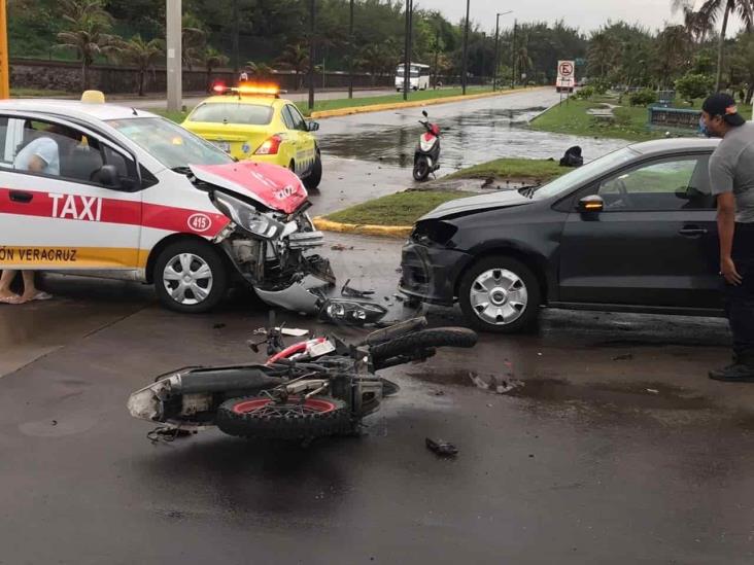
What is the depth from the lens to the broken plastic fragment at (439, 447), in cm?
490.2
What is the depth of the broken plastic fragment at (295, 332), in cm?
567.6
